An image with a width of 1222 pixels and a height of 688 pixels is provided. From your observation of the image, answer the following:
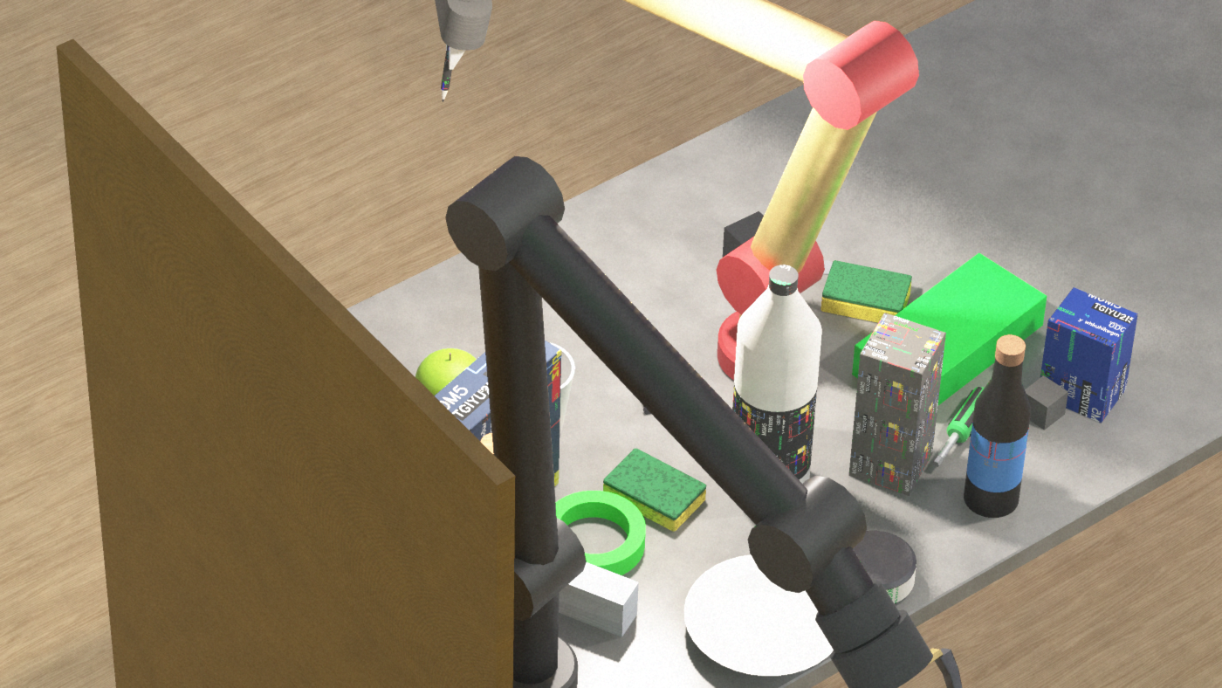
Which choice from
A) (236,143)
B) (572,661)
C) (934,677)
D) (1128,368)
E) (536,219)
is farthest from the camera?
(236,143)

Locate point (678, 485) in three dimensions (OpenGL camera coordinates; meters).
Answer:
(0.073, -0.151, -4.364)

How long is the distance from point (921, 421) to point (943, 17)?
2.648ft

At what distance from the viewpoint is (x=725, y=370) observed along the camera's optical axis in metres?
4.513

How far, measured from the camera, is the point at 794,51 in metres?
4.176

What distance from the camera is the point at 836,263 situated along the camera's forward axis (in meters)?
4.613

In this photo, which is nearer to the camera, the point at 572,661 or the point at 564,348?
the point at 572,661

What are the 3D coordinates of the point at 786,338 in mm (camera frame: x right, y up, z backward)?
(182, 6, -4202)

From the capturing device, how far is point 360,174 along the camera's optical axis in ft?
20.155

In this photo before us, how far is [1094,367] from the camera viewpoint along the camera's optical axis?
4431mm

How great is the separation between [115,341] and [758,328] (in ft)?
2.222

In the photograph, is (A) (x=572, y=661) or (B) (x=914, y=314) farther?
(B) (x=914, y=314)

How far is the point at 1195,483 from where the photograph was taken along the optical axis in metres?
5.721

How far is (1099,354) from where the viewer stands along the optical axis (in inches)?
173.81

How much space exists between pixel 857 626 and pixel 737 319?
0.870 metres

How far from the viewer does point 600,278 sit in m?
3.738

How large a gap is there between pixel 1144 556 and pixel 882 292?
117.7cm
